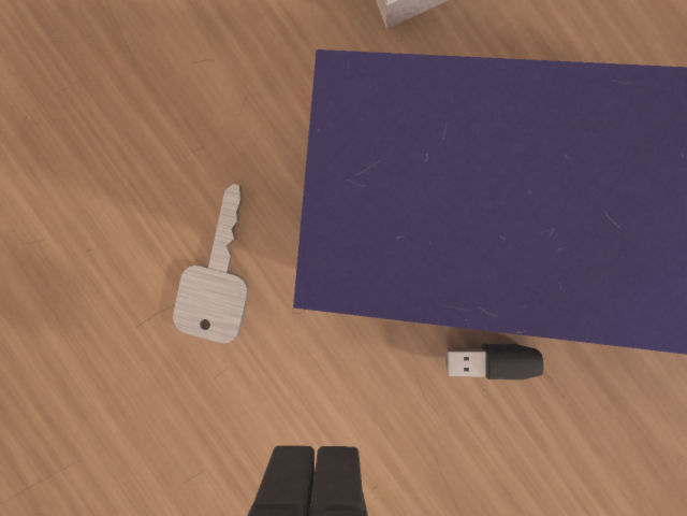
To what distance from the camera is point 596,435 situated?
0.461 feet

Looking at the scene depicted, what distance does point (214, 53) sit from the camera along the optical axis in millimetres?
149

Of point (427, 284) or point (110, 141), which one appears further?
point (110, 141)

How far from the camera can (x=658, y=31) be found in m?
0.132

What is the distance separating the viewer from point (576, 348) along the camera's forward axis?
14.0 cm

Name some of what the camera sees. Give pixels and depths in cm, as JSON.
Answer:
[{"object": "plug", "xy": [495, 361], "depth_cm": 13.1}, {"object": "key", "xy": [215, 284], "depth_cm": 15.0}, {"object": "block", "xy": [498, 196], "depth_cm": 8.7}]

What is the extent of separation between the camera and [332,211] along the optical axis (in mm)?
91

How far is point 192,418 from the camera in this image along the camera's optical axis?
0.516 ft

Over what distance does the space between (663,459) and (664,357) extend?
0.113 ft

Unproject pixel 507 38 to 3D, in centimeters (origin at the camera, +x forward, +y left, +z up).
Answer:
(13.8, -5.4, 7.3)

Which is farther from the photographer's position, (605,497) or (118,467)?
(118,467)

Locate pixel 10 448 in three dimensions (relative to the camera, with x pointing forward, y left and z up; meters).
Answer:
(0.167, 0.134, -0.076)

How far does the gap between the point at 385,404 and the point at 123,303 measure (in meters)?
0.105

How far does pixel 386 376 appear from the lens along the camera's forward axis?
5.82 inches

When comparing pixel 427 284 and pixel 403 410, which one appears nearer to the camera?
pixel 427 284

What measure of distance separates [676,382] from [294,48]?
0.171m

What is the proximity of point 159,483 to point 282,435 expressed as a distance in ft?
0.175

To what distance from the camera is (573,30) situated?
13.5 centimetres
